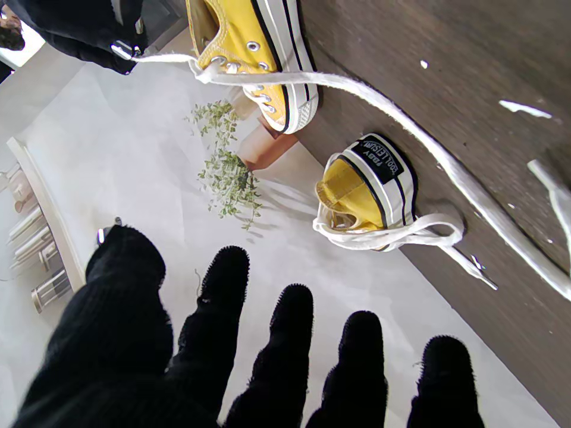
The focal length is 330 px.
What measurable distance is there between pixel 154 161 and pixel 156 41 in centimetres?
28.5

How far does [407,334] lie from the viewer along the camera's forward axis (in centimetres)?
49.0

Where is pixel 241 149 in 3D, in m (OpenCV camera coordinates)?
(-0.087, -0.124, 0.631)

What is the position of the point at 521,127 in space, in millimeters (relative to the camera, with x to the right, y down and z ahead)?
(89, -33, 133)

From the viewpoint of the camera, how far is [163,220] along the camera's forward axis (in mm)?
647

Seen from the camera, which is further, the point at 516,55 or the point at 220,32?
the point at 220,32

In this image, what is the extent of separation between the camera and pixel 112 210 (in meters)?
0.680

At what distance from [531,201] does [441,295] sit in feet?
1.234

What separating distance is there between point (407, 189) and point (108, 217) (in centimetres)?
63.2

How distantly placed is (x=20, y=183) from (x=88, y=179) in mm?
212

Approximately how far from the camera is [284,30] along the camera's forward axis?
0.785ft

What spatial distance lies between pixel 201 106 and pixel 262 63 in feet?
1.529

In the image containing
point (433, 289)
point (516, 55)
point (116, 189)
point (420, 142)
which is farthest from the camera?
point (116, 189)

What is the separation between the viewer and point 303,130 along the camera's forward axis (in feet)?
1.793

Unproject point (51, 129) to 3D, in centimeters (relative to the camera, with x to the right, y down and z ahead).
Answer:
(-57.8, -21.0, 76.2)

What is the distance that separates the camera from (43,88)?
788 millimetres

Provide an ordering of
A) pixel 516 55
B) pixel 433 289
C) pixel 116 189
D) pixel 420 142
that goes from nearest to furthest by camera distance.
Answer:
pixel 516 55 → pixel 420 142 → pixel 433 289 → pixel 116 189

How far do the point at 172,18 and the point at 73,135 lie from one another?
35.6cm

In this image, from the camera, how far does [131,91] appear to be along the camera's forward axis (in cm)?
72.6

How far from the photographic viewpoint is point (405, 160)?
259 mm

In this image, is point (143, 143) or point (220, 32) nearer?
point (220, 32)

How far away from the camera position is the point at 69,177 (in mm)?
723

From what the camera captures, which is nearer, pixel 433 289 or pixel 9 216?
pixel 433 289
